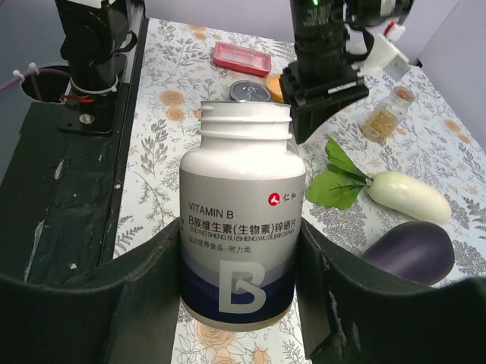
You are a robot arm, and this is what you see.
Edge to edge, the green leaf seen at (331, 189) spans 3 inches.
The actual length of the white pill bottle seen at (244, 183) is close to 3 inches.
In reality, the white pill bottle seen at (244, 183) is 2 inches wide.
The distance between the lens and the green leaf seen at (331, 189) is 17 inches.
